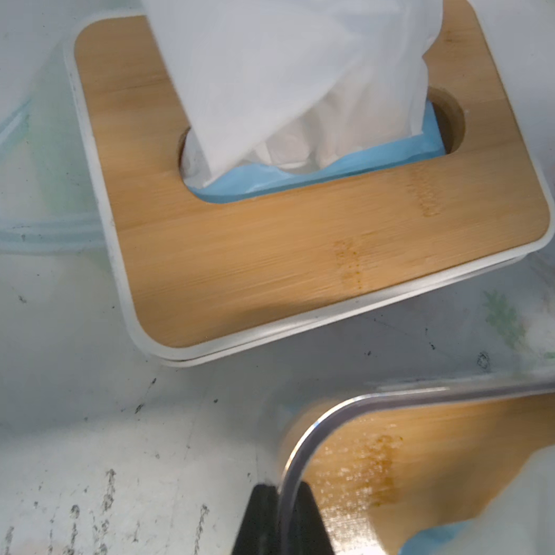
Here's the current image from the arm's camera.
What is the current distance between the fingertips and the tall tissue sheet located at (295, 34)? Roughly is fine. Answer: 0.10m
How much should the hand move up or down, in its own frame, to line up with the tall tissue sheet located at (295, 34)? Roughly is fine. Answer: up 0.10m
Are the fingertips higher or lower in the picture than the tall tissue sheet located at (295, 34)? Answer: lower
